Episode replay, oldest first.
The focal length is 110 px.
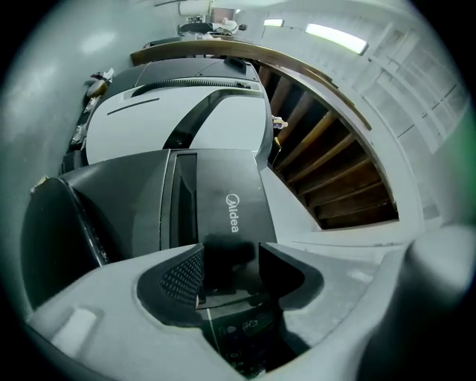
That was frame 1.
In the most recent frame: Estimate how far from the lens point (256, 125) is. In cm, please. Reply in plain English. 40.5cm or so.
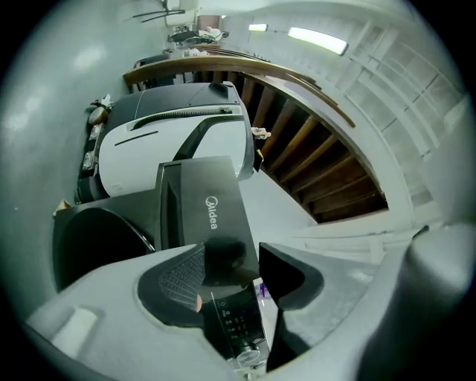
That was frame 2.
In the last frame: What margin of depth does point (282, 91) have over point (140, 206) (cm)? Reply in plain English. Roughly 62.9cm.
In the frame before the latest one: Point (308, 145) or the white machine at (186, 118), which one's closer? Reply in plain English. The closer one is the white machine at (186, 118).
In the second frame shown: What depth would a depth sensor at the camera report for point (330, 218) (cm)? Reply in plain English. Estimated at 156.2cm.
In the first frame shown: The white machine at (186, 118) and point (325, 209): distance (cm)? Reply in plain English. Just about 202.9cm.
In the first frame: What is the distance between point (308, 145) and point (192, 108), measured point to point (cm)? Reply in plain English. Around 137.8cm, point to point.
